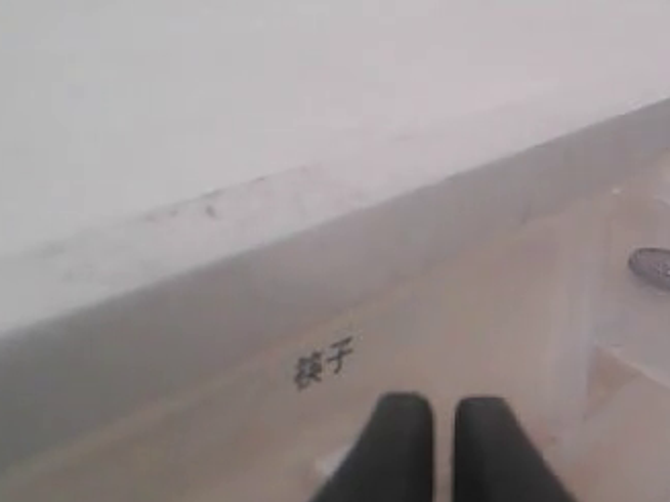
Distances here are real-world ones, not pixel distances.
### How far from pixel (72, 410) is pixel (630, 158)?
approximately 11.2 cm

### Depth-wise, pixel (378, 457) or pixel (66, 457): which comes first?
pixel (378, 457)

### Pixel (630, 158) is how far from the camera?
approximately 18.2 cm

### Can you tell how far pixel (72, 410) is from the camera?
approximately 11.5 cm

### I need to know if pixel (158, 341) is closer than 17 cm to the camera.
yes

